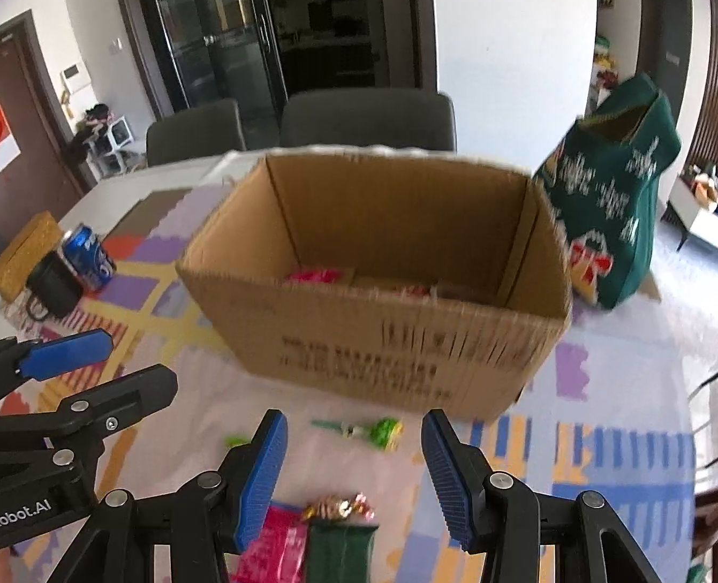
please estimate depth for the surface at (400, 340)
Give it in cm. 17.5 centimetres
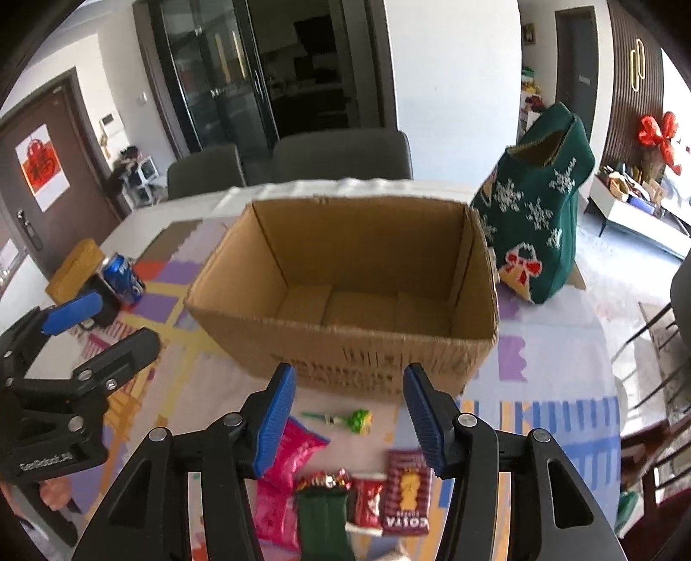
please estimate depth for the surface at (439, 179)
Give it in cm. 126.8 centimetres
